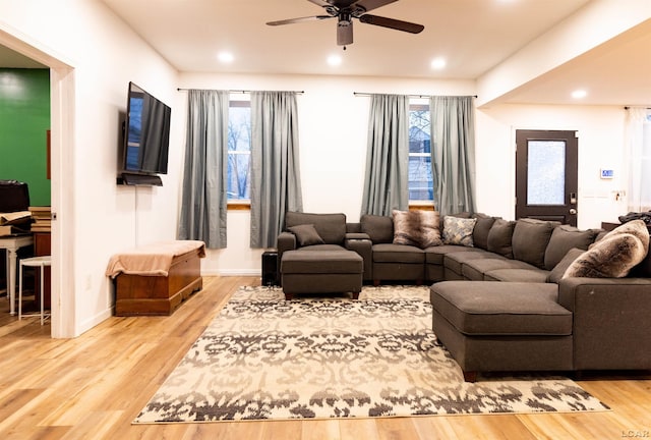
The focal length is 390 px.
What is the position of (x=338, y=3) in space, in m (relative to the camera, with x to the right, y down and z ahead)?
(0.09, -1.56, 2.81)

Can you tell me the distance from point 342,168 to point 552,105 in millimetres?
3553

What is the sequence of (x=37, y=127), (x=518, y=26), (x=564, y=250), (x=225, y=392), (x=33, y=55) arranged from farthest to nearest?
(x=37, y=127) → (x=518, y=26) → (x=564, y=250) → (x=33, y=55) → (x=225, y=392)

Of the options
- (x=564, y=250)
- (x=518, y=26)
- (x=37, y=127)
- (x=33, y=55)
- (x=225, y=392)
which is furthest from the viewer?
(x=37, y=127)

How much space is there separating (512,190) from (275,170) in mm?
3626

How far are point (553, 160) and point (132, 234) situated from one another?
6098mm

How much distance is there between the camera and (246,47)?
4617mm

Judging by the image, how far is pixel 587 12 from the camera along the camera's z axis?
3443 millimetres

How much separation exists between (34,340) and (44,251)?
44.6 inches

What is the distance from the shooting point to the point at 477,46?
4520mm

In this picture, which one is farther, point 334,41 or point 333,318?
point 334,41

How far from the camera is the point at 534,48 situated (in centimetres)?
428

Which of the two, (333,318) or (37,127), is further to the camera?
(37,127)

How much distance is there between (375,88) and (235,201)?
2.66 meters

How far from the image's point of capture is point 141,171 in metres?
3.99

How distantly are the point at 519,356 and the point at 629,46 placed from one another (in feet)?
12.3

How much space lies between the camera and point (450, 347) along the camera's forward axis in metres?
2.54

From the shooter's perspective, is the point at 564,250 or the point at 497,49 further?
the point at 497,49

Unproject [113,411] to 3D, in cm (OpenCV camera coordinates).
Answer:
(-109, 98, 199)

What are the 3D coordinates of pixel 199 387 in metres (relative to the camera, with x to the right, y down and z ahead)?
(-0.73, 0.97, 2.25)

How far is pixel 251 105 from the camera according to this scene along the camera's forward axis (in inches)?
220

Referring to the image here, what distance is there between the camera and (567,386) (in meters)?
2.28

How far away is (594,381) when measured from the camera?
2363 millimetres
